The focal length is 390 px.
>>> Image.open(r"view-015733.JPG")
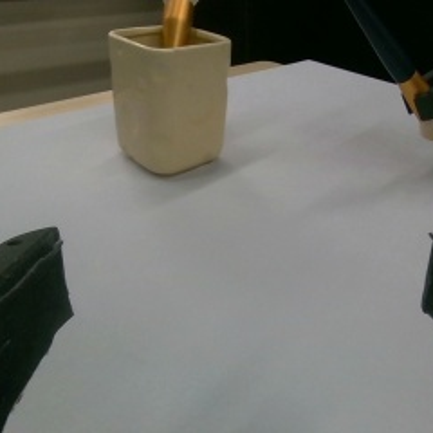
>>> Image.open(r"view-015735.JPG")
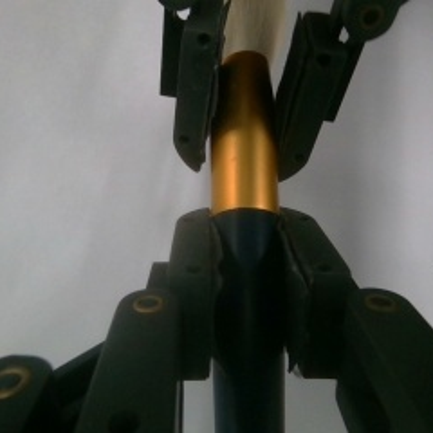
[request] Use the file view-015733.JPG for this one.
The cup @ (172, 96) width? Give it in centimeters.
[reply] 9.5
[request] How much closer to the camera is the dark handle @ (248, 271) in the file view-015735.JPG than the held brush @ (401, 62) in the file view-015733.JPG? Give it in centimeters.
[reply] 22.3
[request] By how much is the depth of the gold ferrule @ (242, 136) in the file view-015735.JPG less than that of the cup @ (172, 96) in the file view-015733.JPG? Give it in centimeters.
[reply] 21.3
